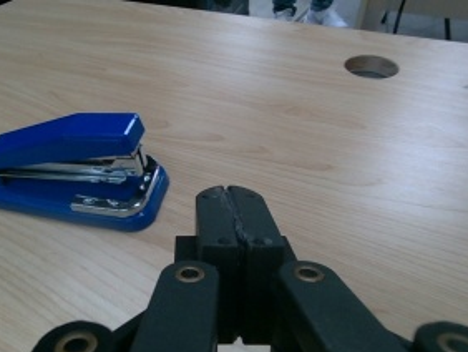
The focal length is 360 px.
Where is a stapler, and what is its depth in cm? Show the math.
Pixel: (68, 170)
Opposite edges: (63, 220), (81, 114)
Apparent span = √((81 − 63)² + (220 − 114)²) = 108 px
Real span ≈ 6.9 cm
Distance = focal length × real span / apparent span = 360 × 6.9 / 108 = 23.0 cm
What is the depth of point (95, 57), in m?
0.40
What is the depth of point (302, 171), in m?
0.25
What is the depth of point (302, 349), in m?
0.06
